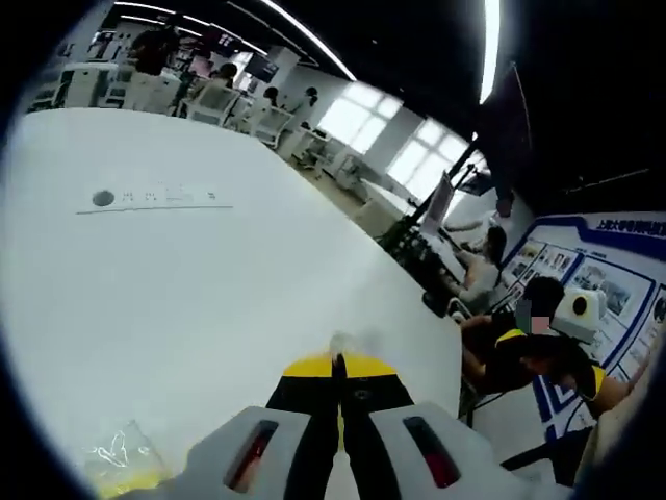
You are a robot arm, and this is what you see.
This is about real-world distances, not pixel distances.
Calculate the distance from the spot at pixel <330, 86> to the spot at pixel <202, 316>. Approximately 641 cm.
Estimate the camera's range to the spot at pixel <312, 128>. Approximately 462 cm.
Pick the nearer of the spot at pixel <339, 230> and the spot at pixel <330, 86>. The spot at pixel <339, 230>.
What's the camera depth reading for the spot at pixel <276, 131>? Approximately 266 cm.
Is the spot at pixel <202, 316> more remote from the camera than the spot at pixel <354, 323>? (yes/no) No.
